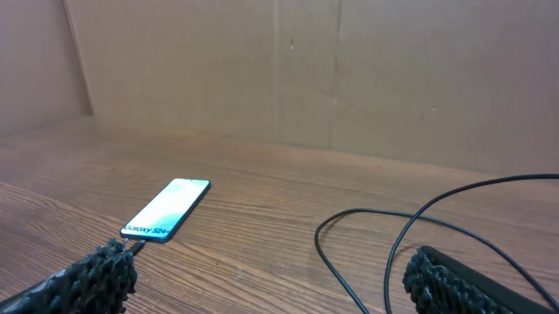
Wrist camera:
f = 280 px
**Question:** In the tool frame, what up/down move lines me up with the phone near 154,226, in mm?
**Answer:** 185 down

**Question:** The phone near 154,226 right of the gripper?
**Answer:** No

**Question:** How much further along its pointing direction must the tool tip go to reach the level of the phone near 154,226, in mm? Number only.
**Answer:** 249

